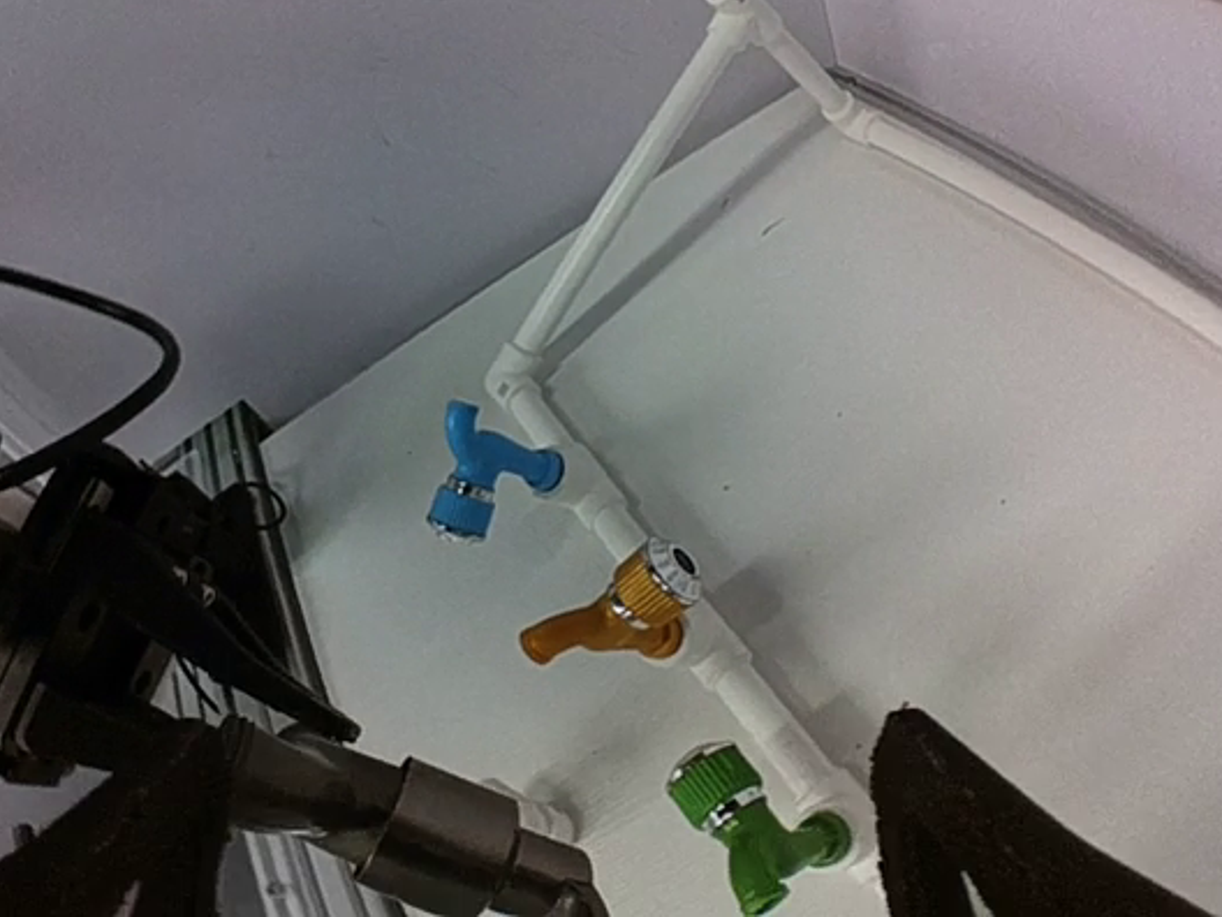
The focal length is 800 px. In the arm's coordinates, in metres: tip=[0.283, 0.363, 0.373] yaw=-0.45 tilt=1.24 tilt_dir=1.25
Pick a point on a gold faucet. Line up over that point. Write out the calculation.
Gold faucet: pixel (653, 587)
Where the gripper would land: (773, 888)
Offset right in the picture ≈ -0.038 m
Offset up in the picture ≈ 0.143 m
Picture right, in the arm's axes = (cos(yaw), sin(yaw)) = (cos(-0.45), sin(-0.45)) = (0.900, -0.435)
Picture up, in the arm's axes = (-sin(yaw), cos(yaw)) = (0.435, 0.900)
Move = offset right · picture right + offset up · picture up = -0.038 · (0.900, -0.435) + 0.143 · (0.435, 0.900) = (0.028, 0.145) m
Goal = tip + move = (0.283, 0.363) + (0.028, 0.145) = (0.311, 0.508) m
Distance to move = √(0.028² + 0.145²) = 0.148 m
Lined up to begin with (within 0.02 m)? 0.148 ≥ 0.02, so no
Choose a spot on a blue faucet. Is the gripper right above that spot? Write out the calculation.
Blue faucet: pixel (464, 501)
Where the gripper would land: (773, 888)
Offset right in the picture ≈ -0.156 m
Offset up in the picture ≈ 0.238 m
Picture right, in the arm's axes = (cos(yaw), sin(yaw)) = (cos(-0.45), sin(-0.45)) = (0.900, -0.435)
Picture up, in the arm's axes = (-sin(yaw), cos(yaw)) = (0.435, 0.900)
Move = offset right · picture right + offset up · picture up = -0.156 · (0.900, -0.435) + 0.238 · (0.435, 0.900) = (-0.037, 0.282) m
Goal = tip + move = (0.283, 0.363) + (-0.037, 0.282) = (0.246, 0.645) m
Distance to move = √((-0.037)² + 0.282²) = 0.284 m
Lined up (within 0.02 m)? 0.284 ≥ 0.02, so no
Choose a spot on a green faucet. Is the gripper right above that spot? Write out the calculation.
Green faucet: pixel (716, 788)
Where the gripper would land: (773, 888)
Offset right in the picture ≈ -0.022 m
Offset up in the picture ≈ 0.048 m
Picture right, in the arm's axes = (cos(yaw), sin(yaw)) = (cos(-0.45), sin(-0.45)) = (0.900, -0.435)
Picture up, in the arm's axes = (-sin(yaw), cos(yaw)) = (0.435, 0.900)
Move = offset right · picture right + offset up · picture up = -0.022 · (0.900, -0.435) + 0.048 · (0.435, 0.900) = (0.001, 0.053) m
Goal = tip + move = (0.283, 0.363) + (0.001, 0.053) = (0.284, 0.416) m
Distance to move = √(0.001² + 0.053²) = 0.053 m
Lined up (within 0.02 m)? 0.053 ≥ 0.02, so no
